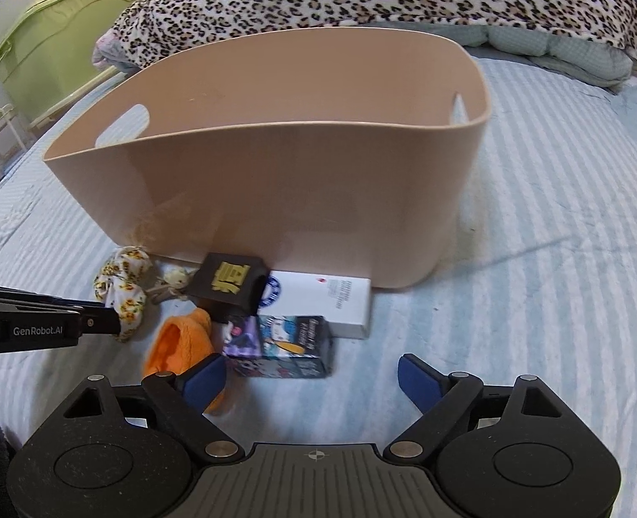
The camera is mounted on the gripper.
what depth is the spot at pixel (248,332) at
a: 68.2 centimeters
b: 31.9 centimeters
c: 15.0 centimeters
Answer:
c
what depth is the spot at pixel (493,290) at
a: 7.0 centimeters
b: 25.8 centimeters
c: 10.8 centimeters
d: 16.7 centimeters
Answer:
d
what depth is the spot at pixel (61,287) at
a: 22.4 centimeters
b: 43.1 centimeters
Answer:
a
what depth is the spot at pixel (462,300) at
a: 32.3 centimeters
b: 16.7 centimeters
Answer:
b
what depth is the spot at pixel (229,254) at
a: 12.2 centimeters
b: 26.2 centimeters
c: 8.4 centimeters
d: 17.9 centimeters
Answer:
d
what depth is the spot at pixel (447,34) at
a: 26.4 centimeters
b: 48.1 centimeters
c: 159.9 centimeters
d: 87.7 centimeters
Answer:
b
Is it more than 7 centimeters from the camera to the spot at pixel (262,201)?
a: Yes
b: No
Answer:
a
